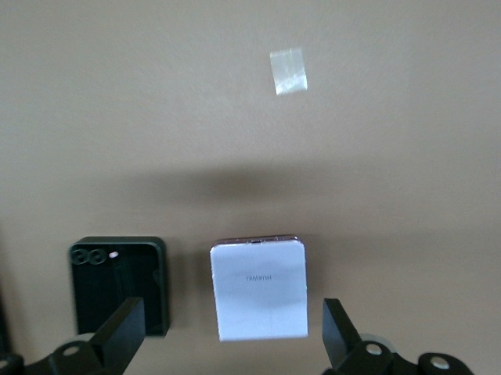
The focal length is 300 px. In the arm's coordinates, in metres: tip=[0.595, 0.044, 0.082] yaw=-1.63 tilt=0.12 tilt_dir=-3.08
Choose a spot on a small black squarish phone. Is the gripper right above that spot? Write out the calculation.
Small black squarish phone: at (119, 283)
Where the gripper would land: (237, 255)
Offset right in the picture: about -0.097 m
Offset up in the picture: about -0.026 m
Picture right, in the arm's axes = (cos(yaw), sin(yaw)) = (cos(-1.63), sin(-1.63)) = (-0.059, -0.998)
Picture up, in the arm's axes = (-sin(yaw), cos(yaw)) = (0.998, -0.059)
Move = offset right * picture right + offset up * picture up = -0.097 * (-0.059, -0.998) + (-0.026) * (0.998, -0.059) = (-0.020, 0.098) m
Goal = tip + move = (0.595, 0.044) + (-0.020, 0.098) = (0.575, 0.142) m
Distance to move = sqrt((-0.020)^2 + 0.098^2) = 0.100 m
Lined up (within 0.02 m)? 0.100 >= 0.02, so no
